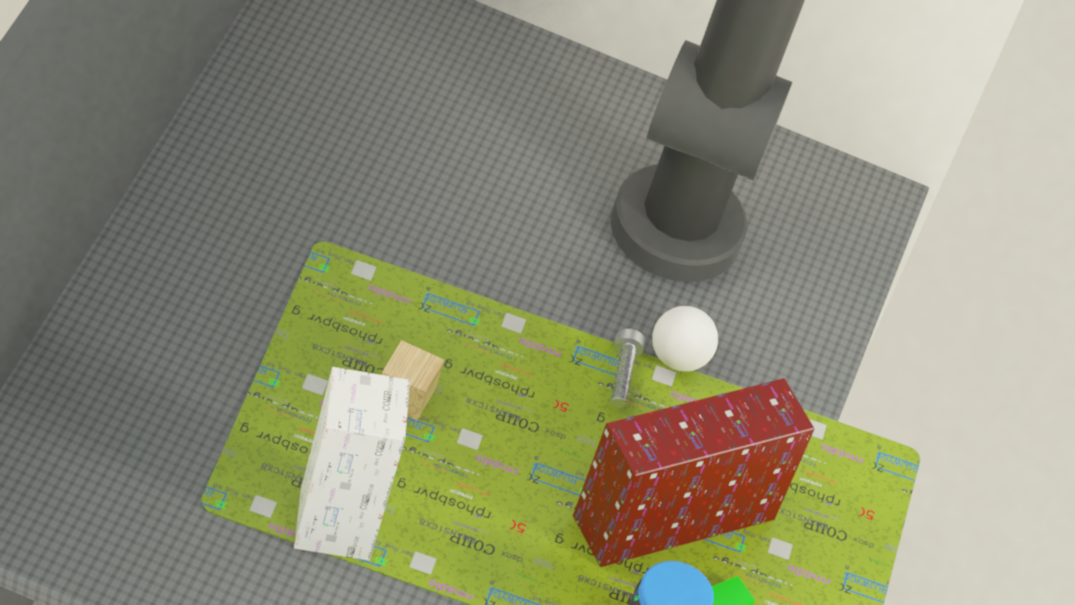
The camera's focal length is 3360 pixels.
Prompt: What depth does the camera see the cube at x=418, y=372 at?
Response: approx. 3.32 m

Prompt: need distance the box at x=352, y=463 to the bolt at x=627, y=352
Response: approx. 0.42 m

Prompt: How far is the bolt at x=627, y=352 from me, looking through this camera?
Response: approx. 3.42 m

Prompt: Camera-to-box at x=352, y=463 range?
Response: approx. 3.10 m

